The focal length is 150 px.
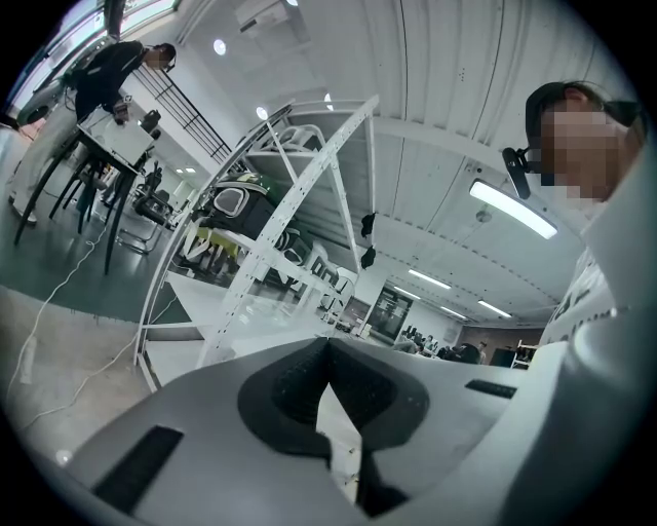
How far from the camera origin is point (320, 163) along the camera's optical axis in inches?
18.30

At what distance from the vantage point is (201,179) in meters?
4.528

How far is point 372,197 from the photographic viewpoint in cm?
119.2

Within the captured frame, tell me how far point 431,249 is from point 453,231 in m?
0.862

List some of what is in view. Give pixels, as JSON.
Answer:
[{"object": "white shelving rack", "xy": [299, 204]}]

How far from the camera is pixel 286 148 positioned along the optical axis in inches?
22.58

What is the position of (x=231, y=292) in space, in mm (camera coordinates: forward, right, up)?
(380, -259, -77)

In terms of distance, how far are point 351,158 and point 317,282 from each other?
33.16 inches

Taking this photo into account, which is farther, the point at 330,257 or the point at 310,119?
the point at 330,257

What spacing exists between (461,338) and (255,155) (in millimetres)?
7611

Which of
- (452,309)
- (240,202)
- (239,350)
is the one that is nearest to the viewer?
(239,350)

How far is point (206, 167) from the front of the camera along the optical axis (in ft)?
13.930

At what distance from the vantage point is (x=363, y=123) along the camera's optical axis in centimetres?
63.8

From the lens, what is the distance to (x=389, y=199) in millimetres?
2535

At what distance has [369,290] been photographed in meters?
5.450

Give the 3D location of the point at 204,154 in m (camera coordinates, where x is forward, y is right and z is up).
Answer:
(3.973, -4.326, 3.881)

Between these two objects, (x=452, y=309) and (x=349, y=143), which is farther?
(x=452, y=309)

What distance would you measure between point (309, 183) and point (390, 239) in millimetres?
3731
